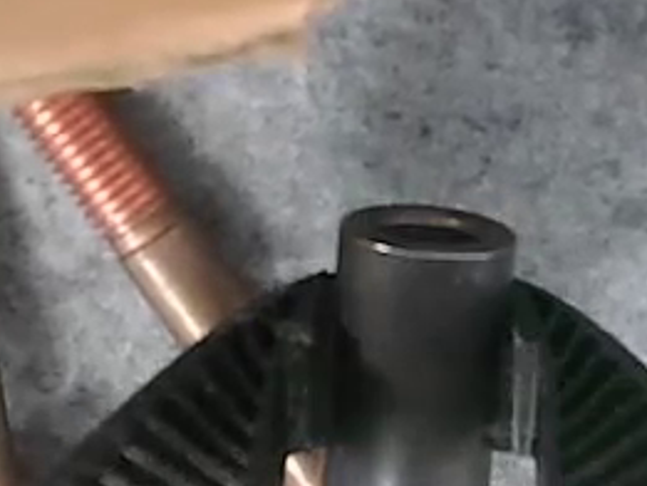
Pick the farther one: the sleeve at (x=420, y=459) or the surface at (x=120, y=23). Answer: the sleeve at (x=420, y=459)
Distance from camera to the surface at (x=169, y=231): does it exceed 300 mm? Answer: no
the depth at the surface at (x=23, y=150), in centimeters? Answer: ~14.1 cm
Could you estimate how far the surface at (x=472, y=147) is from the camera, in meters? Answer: ~0.132 m
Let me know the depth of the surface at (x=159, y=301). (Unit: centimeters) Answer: ~13.7 cm
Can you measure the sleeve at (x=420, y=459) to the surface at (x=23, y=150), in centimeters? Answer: ~6.2 cm
